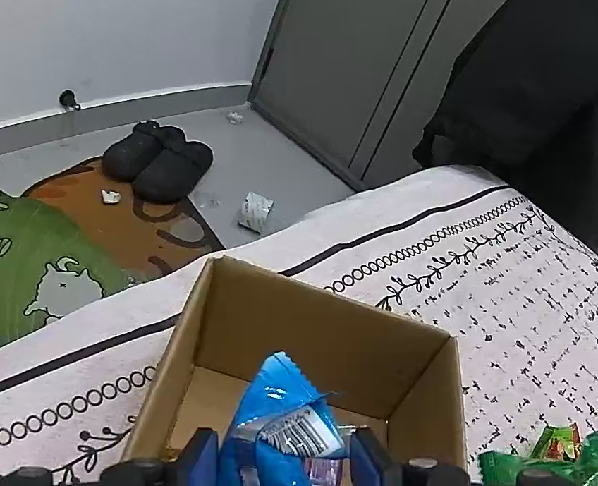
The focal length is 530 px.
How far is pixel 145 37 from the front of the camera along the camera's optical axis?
1260 millimetres

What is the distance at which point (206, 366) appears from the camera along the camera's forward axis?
0.338 meters

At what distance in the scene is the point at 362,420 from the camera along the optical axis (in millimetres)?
339

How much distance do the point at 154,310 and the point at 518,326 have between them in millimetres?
335

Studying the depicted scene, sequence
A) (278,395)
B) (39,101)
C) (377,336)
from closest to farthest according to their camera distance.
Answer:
(278,395), (377,336), (39,101)

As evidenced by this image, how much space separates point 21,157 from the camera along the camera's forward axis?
113.9 centimetres

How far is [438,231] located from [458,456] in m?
0.337

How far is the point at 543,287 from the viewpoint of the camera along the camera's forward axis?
541mm

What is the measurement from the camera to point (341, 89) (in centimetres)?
144.9

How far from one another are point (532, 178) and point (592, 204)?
93 millimetres

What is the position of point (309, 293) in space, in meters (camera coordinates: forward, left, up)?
(0.298, -0.006, -0.029)

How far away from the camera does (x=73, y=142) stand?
1.241 m

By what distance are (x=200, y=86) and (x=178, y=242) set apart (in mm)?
631

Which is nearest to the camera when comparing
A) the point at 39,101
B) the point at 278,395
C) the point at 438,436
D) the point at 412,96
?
the point at 278,395

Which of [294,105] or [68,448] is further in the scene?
[294,105]

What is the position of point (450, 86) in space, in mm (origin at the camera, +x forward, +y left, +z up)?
(717, -217, 230)

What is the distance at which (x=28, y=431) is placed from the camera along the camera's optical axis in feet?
0.861

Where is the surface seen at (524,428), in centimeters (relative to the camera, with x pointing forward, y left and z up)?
(38.4, -18.7, -14.7)

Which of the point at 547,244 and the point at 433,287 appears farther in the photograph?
the point at 547,244

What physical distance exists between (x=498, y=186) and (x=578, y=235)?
5.22 inches

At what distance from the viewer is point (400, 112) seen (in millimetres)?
1343

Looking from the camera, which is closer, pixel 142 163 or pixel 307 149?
pixel 142 163

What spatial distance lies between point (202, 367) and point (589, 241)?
0.560 metres
